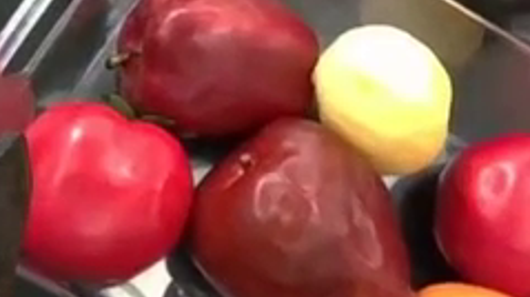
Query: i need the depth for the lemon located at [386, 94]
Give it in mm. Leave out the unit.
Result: 276
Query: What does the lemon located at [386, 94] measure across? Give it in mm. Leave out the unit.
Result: 61
